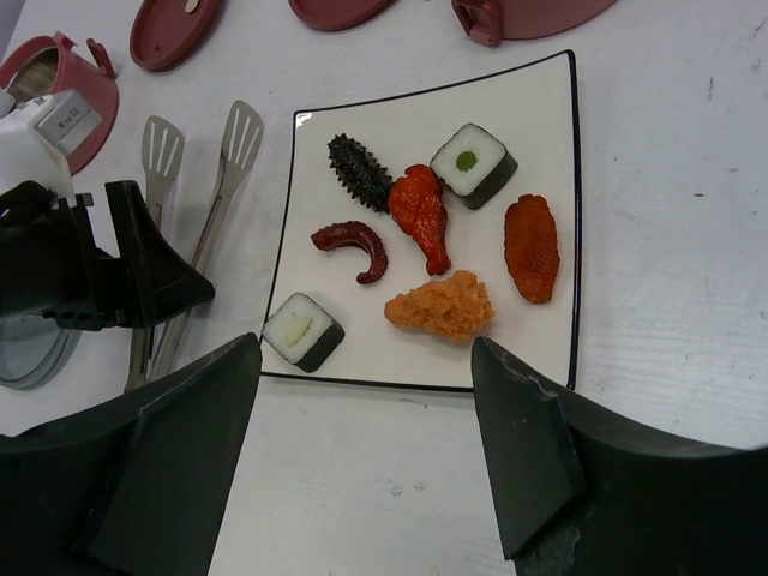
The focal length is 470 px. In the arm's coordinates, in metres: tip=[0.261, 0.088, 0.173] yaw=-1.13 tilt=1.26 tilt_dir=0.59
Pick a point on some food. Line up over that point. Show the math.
Food: pixel (441, 306)
Going straight down, the gripper lands at: (482, 401)
Error right in the image ≈ -0.009 m
Error up in the image ≈ 0.047 m
Image right, in the arm's axes = (cos(yaw), sin(yaw)) = (cos(-1.13), sin(-1.13)) = (0.427, -0.904)
Image up, in the arm's axes = (-sin(yaw), cos(yaw)) = (0.904, 0.427)
Move = error right × image right + error up × image up = -0.009 × (0.427, -0.904) + 0.047 × (0.904, 0.427) = (0.039, 0.028) m
New position = tip + move = (0.261, 0.088) + (0.039, 0.028) = (0.300, 0.116) m
Distance to move = √(0.039² + 0.028²) = 0.048 m
Lined up to begin with (within 0.02 m)? 0.048 ≥ 0.02, so no
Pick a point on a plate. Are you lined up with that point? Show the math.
Plate: pixel (539, 132)
Going straight down, the gripper lands at: (482, 401)
Error right in the image ≈ 0.052 m
Error up in the image ≈ 0.173 m
Image right, in the arm's axes = (cos(yaw), sin(yaw)) = (cos(-1.13), sin(-1.13)) = (0.427, -0.904)
Image up, in the arm's axes = (-sin(yaw), cos(yaw)) = (0.904, 0.427)
Move = error right × image right + error up × image up = 0.052 × (0.427, -0.904) + 0.173 × (0.904, 0.427) = (0.179, 0.027) m
New position = tip + move = (0.261, 0.088) + (0.179, 0.027) = (0.440, 0.115) m
Distance to move = √(0.179² + 0.027²) = 0.181 m
Lined up (within 0.02 m)? 0.181 ≥ 0.02, so no
